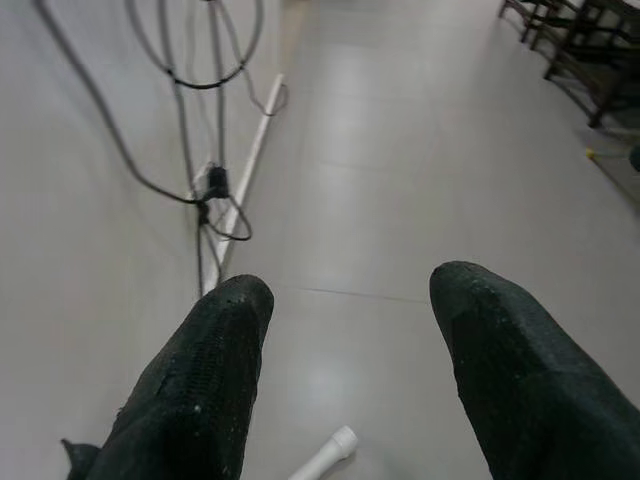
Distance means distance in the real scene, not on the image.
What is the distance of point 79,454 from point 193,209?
15.96 inches

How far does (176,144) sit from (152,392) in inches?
23.19

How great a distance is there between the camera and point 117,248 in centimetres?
46.3

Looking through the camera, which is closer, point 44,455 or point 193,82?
point 44,455

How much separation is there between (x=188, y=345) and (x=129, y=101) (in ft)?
1.484

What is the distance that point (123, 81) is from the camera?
16.70 inches

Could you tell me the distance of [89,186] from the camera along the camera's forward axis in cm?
39.4

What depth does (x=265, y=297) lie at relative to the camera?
0.097 metres

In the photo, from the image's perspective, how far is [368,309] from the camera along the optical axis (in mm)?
951

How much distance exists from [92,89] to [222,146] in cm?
47.5

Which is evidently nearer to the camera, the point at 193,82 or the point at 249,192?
the point at 193,82

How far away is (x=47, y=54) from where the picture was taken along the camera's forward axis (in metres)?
0.312

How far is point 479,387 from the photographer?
0.243 ft

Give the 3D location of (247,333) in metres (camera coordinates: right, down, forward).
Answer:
(-0.015, 0.018, 0.079)

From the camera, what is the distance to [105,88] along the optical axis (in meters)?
0.394

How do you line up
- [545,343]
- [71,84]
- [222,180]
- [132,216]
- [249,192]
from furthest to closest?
1. [249,192]
2. [222,180]
3. [132,216]
4. [71,84]
5. [545,343]

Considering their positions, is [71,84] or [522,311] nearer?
[522,311]

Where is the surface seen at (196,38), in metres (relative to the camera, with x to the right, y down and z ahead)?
(-0.192, -0.308, 0.606)

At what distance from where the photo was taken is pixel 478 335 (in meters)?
0.076

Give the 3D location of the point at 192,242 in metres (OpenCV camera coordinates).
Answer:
(-0.238, -0.001, 0.735)

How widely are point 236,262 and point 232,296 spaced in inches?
36.46

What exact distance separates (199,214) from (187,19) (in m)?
0.321

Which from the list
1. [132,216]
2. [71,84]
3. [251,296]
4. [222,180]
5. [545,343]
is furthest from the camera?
[222,180]
